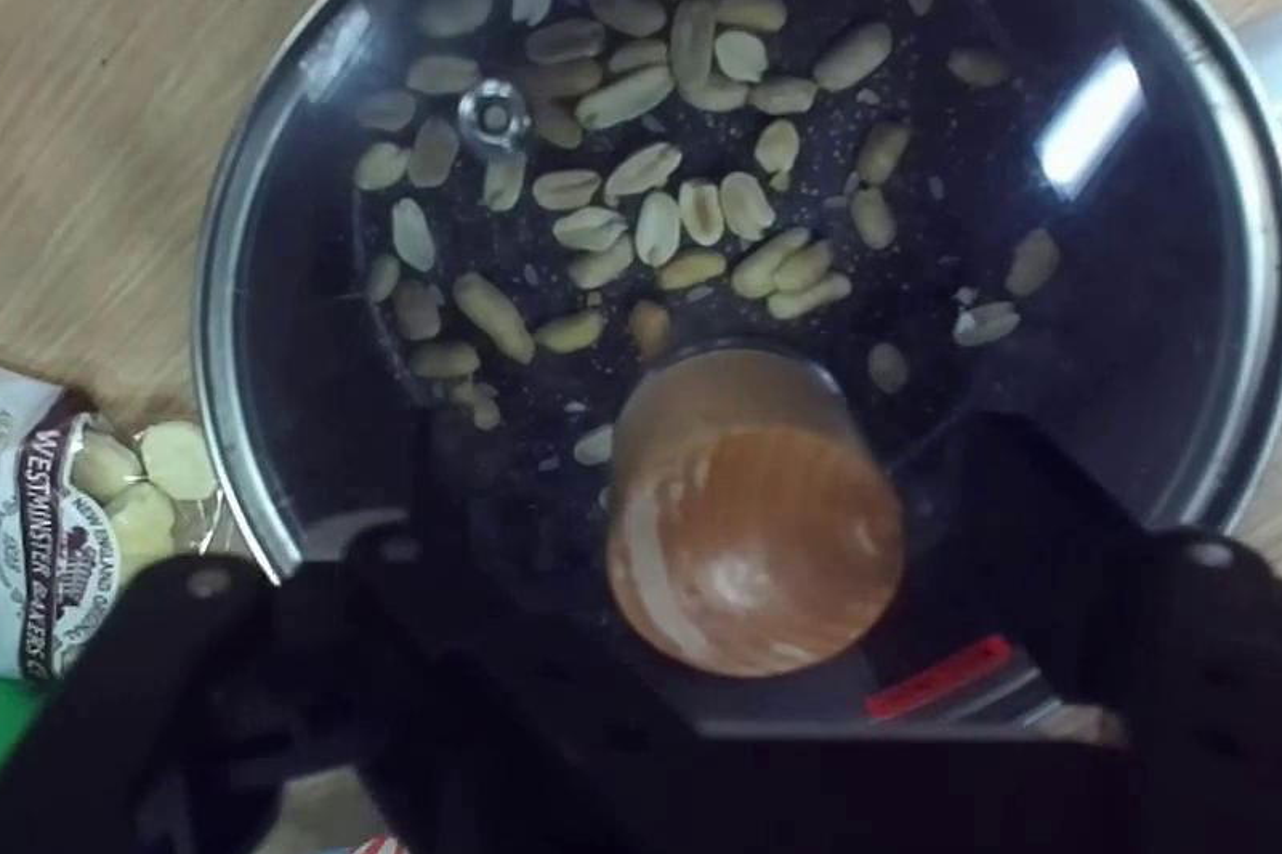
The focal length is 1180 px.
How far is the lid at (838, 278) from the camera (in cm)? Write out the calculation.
Physical size: about 15.9 cm
Edge pixels: (265, 83), (1274, 426)
Apparent size = sqrt((1274 - 265)^2 + (426 - 83)^2) = 1066 px
Distance = focal length * physical size / apparent size = 1180 * 15.9 / 1066 = 17.6 cm
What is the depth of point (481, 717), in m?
0.091
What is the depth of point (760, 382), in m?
0.150
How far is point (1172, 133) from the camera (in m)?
0.172
